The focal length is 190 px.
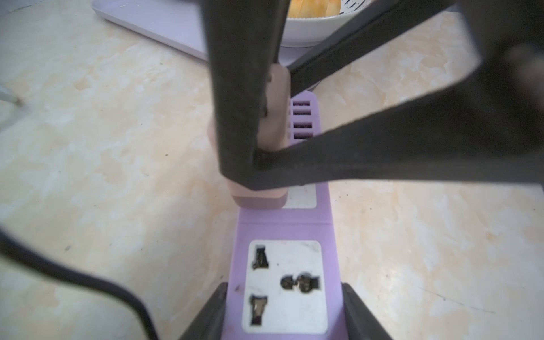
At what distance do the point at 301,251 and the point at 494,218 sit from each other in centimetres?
14.1

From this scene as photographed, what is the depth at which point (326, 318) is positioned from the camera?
70 millimetres

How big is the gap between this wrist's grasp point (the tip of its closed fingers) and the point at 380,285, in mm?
59

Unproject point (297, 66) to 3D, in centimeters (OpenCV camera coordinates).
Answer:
(1.0, -4.2, 8.0)

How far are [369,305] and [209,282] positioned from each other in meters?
0.085

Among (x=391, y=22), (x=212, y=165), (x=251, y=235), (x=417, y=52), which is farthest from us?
(x=417, y=52)

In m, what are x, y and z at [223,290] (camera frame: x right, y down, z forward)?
(-0.021, 0.044, 0.077)

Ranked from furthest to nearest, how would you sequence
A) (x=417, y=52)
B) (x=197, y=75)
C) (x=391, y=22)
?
(x=417, y=52)
(x=197, y=75)
(x=391, y=22)

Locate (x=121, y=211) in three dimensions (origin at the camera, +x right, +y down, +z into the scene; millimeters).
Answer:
(-99, 22, 122)

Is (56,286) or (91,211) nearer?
(56,286)

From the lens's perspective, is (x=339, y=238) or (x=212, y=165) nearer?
(x=339, y=238)

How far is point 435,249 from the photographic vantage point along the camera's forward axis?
114mm

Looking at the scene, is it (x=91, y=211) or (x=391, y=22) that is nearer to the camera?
(x=391, y=22)

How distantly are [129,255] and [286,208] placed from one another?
3.74 inches

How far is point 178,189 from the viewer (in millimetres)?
131

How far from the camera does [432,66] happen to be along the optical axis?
21.5cm

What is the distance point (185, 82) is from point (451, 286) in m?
0.253

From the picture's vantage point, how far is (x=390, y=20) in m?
0.064

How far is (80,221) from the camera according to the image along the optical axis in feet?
0.389

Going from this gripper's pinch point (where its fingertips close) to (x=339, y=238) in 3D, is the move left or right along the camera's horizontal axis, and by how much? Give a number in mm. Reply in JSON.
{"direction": "right", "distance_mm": 39}

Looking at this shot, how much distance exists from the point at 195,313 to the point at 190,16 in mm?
327

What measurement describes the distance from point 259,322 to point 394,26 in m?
0.109

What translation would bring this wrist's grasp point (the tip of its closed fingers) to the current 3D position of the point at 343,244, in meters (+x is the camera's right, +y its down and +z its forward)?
(0.041, -0.011, 0.019)

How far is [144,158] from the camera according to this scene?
144 millimetres

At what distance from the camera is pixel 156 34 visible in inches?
8.75

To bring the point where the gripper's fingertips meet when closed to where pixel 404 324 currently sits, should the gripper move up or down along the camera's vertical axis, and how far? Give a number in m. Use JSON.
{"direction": "down", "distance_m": 0.021}

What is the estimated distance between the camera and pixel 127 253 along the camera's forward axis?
11.0 cm
